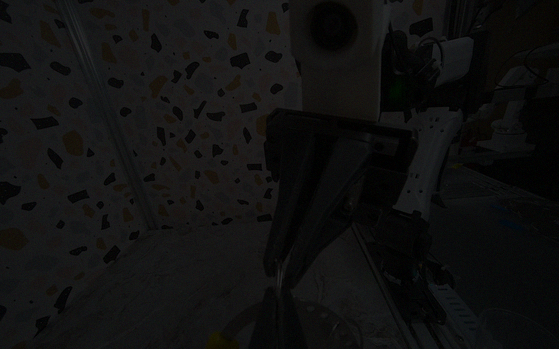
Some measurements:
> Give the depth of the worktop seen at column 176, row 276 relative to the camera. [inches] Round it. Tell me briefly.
Close to 20 inches.
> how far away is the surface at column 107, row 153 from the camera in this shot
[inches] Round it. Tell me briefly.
Depth: 26 inches.
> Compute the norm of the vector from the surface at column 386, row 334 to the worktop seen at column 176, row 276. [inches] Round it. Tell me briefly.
~19 inches
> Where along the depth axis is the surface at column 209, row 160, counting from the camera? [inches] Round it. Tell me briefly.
Somewhere near 28 inches.
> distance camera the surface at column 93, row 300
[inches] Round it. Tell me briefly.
18 inches, roughly.
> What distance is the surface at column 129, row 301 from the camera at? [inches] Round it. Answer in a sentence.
It's roughly 18 inches from the lens.
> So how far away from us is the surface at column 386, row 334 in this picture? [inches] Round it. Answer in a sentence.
That's 13 inches.
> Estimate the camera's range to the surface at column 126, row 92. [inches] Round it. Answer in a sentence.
I'd estimate 26 inches.
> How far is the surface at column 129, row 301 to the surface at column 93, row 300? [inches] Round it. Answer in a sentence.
That's roughly 4 inches.
